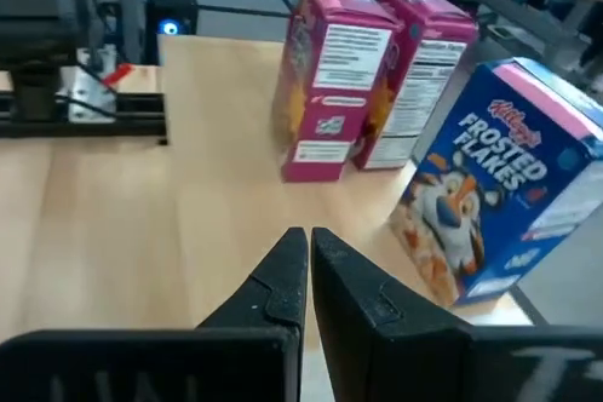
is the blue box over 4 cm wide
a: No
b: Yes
b: Yes
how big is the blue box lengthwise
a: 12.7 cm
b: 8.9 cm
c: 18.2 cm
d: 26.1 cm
a: 12.7 cm
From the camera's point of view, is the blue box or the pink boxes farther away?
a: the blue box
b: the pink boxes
b: the pink boxes
